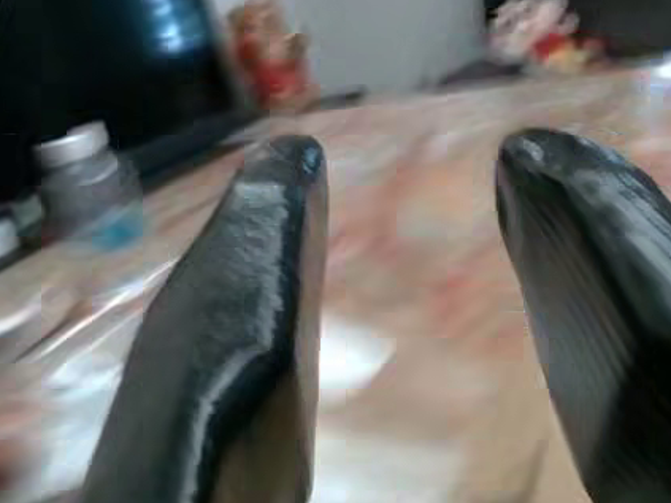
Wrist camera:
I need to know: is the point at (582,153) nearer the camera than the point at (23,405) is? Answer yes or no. Yes.
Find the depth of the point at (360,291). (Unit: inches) About 16.6in.
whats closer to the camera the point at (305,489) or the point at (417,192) The point at (305,489).
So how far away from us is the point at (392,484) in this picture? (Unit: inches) About 10.1in.
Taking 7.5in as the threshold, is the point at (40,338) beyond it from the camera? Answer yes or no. Yes.
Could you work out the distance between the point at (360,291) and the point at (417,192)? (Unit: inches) About 7.0in.
